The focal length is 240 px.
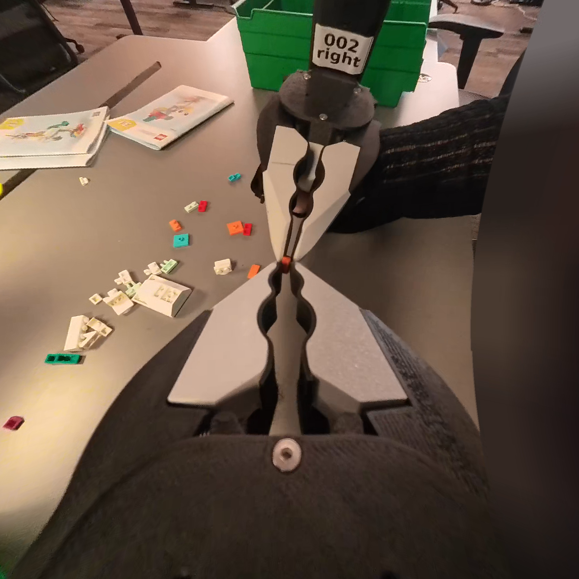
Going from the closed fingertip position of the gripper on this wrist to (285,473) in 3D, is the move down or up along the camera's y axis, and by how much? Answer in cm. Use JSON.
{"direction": "down", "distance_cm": 5.1}

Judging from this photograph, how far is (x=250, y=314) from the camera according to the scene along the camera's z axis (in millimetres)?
94

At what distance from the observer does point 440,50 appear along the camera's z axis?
3.577ft

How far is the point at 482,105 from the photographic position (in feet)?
0.818

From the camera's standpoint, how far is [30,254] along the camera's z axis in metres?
0.272

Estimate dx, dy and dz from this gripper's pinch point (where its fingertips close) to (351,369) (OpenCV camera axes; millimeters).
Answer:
(18, 39, -79)

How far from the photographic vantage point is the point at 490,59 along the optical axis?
7.522ft

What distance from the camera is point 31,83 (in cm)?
141.6

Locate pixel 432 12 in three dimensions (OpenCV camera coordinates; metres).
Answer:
(0.516, -0.999, 0.877)

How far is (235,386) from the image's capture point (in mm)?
68

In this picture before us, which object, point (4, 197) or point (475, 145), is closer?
point (475, 145)

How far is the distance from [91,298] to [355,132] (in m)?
0.280

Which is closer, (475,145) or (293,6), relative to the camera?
(475,145)

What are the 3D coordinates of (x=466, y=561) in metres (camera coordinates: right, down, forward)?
(0.028, 0.043, 0.038)

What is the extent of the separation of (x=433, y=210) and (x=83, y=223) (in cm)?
42.2

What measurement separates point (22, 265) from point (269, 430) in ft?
1.037

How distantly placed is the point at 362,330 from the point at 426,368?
0.88 inches

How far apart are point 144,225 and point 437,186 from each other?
0.341 meters

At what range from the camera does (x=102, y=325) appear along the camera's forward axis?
0.225 metres

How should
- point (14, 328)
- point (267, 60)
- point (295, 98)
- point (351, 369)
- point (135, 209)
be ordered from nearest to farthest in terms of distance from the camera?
point (351, 369)
point (295, 98)
point (14, 328)
point (135, 209)
point (267, 60)

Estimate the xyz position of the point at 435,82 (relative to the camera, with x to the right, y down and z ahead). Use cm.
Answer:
(27.1, -38.6, 45.2)

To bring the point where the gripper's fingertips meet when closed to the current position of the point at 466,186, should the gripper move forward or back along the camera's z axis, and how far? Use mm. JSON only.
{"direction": "forward", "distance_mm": 114}

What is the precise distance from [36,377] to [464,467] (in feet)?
0.985

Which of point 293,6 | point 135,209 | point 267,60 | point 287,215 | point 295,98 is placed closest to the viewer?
point 287,215

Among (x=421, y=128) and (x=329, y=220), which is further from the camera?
(x=421, y=128)

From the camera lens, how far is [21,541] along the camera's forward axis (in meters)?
0.158

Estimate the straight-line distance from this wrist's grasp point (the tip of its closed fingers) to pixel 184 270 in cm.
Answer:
15.5
